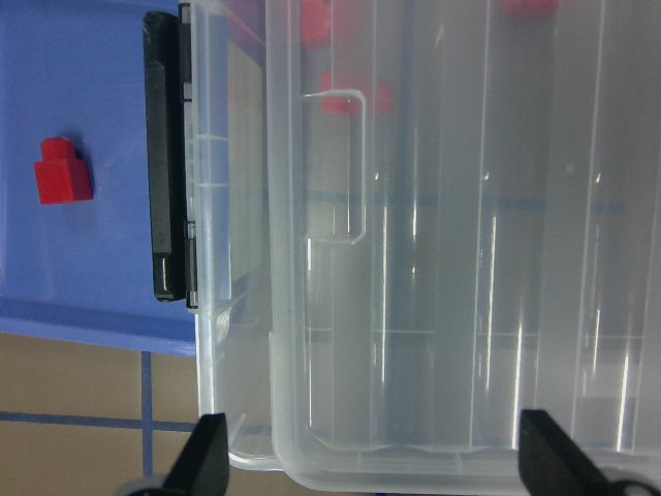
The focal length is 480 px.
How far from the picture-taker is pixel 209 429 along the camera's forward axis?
13.4 centimetres

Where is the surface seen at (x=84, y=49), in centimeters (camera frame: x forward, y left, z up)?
(42.6, 22.2, 17.9)

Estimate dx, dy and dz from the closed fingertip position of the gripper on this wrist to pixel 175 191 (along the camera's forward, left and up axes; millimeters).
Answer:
(134, 110, 93)

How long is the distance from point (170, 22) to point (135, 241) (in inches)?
9.03

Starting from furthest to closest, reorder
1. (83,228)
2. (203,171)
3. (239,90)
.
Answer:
(83,228)
(239,90)
(203,171)

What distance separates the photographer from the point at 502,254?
439mm

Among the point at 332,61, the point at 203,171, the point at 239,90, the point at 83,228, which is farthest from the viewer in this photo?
the point at 83,228

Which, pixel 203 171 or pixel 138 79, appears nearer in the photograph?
pixel 203 171

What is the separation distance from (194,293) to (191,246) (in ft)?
0.095

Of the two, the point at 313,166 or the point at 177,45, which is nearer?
the point at 177,45

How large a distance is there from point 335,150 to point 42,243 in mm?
291

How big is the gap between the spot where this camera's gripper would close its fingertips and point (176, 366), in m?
0.354

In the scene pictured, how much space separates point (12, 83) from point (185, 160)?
0.272 meters

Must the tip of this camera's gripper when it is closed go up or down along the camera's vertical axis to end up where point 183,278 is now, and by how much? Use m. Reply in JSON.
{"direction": "up", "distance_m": 0.040}

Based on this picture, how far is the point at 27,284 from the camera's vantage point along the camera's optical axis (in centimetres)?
46.1

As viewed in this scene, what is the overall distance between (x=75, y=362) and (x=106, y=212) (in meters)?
0.154

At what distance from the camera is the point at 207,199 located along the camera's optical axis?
276mm

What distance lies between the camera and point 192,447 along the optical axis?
0.124m

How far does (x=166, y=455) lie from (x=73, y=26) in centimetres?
41.5

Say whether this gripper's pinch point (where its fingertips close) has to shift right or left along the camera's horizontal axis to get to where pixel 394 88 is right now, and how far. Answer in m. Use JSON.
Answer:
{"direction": "right", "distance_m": 0.041}

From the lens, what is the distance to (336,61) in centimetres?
41.4

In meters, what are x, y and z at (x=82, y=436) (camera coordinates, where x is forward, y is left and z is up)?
(0.485, 0.255, -0.190)

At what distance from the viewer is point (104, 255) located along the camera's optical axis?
0.453 m

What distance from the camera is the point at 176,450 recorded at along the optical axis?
48.3 centimetres

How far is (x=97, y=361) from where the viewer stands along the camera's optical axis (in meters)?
0.470

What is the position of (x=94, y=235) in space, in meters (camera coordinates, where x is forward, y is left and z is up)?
(0.451, 0.225, 0.014)
